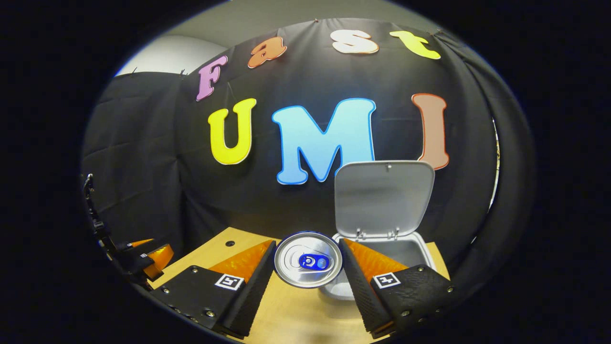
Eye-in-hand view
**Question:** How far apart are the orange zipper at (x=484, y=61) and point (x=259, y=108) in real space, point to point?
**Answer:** not visible

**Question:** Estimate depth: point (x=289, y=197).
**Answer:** 53.3 centimeters

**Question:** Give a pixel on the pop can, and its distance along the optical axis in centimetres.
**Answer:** (x=307, y=259), 11.2 centimeters

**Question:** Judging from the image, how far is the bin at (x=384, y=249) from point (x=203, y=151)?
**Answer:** 82.9 centimeters

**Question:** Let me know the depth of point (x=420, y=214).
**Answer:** 23.4 centimeters

